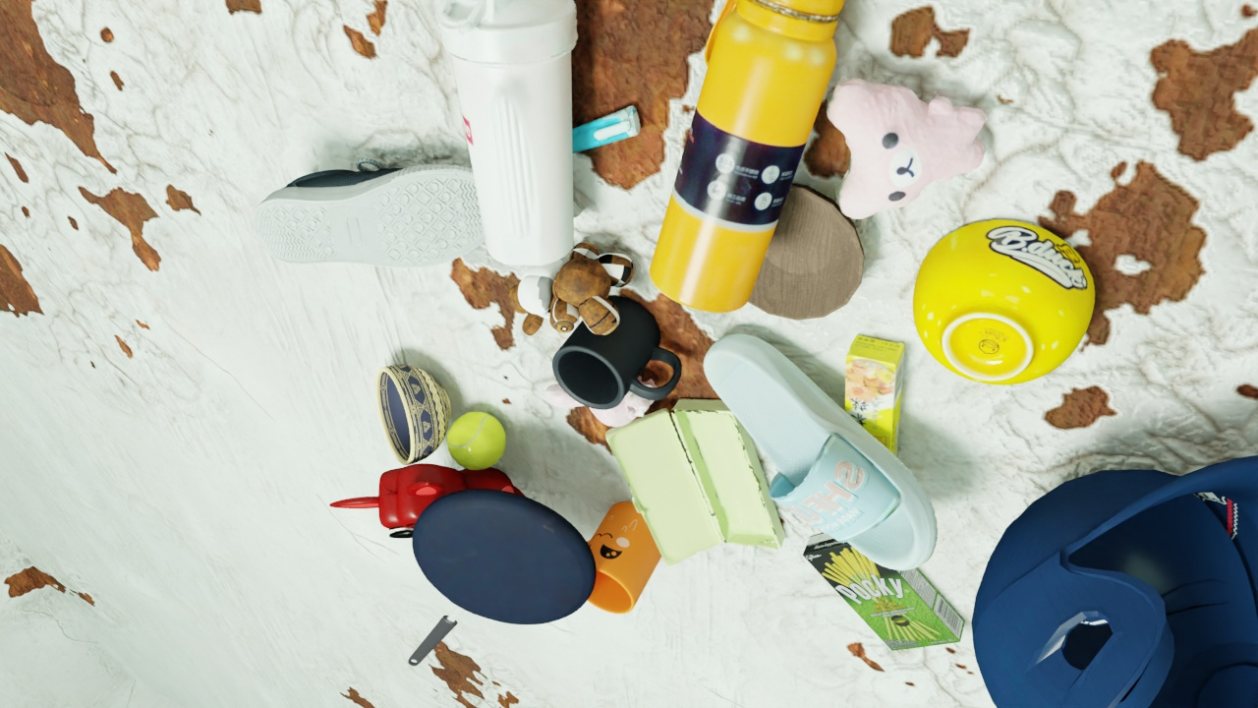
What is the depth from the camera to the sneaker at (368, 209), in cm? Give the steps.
Edges: (256, 225), (479, 212)
Physical span parallel to the image plane: about 20.4 cm
Span in the image = sqrt((479 - 256)^2 + (225 - 212)^2) = 223 px
Focal length: about 900 px
Distance from the camera = focal length * physical span / span in the image = 900 * 20.4 / 223 = 82.3 cm
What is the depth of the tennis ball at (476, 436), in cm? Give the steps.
Edges: (445, 441), (506, 441)
Physical span parallel to the image plane: about 6.8 cm
Span in the image = 506 - 445 = 61 px
Distance from the camera = focal length * physical span / span in the image = 900 * 6.8 / 61 = 100.3 cm
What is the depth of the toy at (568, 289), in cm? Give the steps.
Edges: (519, 280), (630, 280)
Physical span parallel to the image plane: about 9.6 cm
Span in the image = 630 - 519 = 111 px
Distance from the camera = focal length * physical span / span in the image = 900 * 9.6 / 111 = 77.8 cm
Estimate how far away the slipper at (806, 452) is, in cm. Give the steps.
Edges: (704, 358), (927, 560)
Physical span parallel to the image plane: about 25.1 cm
Span in the image = sqrt((927 - 704)^2 + (560 - 358)^2) = 301 px
Distance from the camera = focal length * physical span / span in the image = 900 * 25.1 / 301 = 75.0 cm
